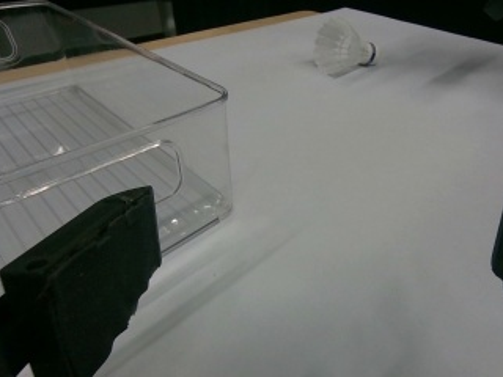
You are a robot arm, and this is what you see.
the shuttlecock located at (341,47) depth value	15.6 inches
the shuttlecock located at (341,47) span across	2.5 inches
